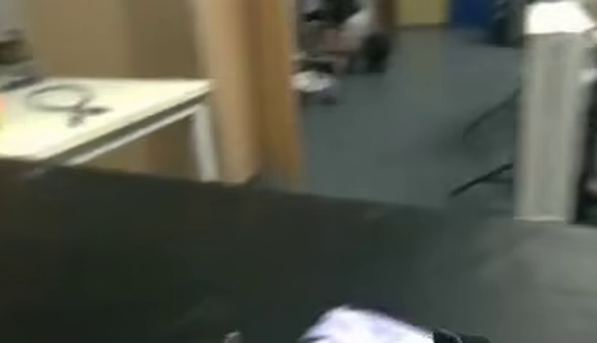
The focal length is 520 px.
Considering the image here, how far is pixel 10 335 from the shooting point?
43.4 cm

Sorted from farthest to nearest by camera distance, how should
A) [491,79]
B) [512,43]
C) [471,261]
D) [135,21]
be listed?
[512,43] > [491,79] > [135,21] > [471,261]

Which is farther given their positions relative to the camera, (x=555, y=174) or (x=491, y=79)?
(x=491, y=79)

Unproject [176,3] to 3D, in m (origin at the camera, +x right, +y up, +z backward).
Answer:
(-0.484, 0.657, -2.142)

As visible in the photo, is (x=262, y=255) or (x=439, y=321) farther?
(x=262, y=255)

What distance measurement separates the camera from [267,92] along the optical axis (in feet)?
8.361

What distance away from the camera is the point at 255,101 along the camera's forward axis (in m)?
2.598

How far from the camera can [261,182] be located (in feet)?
8.762

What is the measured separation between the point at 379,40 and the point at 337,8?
1.073 m

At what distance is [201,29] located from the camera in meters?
2.145

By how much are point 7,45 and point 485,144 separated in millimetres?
3139

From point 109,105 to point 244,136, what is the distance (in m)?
1.318

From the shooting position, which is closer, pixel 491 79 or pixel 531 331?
pixel 531 331

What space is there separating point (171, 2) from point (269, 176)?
3.086 feet

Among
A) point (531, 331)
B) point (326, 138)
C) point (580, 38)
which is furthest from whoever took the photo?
point (326, 138)

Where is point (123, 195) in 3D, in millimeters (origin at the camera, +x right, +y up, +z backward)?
(-232, -33, -699)

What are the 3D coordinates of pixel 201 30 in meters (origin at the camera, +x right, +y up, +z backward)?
(-0.386, 0.555, -2.146)

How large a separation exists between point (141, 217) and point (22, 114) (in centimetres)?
74.6

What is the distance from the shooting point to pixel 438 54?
5.931 metres

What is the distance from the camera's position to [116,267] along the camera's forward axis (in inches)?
20.61

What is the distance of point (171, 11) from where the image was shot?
2.180 metres

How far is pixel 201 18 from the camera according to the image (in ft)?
7.016

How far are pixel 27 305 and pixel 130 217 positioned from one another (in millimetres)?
180
